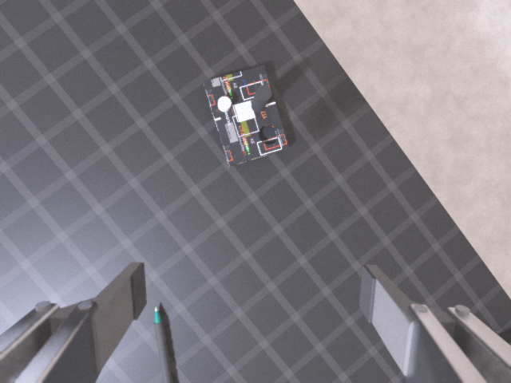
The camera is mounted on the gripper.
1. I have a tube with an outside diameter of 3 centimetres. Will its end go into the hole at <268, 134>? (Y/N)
N
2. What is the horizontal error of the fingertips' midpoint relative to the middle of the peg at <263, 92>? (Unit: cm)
13
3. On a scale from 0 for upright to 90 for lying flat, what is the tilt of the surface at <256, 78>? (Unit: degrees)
90
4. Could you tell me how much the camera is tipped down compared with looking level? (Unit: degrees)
84
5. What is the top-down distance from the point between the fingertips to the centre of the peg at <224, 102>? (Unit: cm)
13
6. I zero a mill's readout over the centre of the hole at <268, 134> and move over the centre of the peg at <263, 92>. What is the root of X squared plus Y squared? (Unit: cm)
3
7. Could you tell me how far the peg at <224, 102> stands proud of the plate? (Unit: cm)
1
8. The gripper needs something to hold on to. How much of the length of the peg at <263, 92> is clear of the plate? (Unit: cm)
4
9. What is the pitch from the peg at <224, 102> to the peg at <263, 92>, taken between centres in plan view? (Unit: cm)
3
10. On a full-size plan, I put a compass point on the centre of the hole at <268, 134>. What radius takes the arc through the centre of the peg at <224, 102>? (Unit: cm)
5
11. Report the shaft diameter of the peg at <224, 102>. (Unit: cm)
1
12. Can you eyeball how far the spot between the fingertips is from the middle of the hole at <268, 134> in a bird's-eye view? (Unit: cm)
10
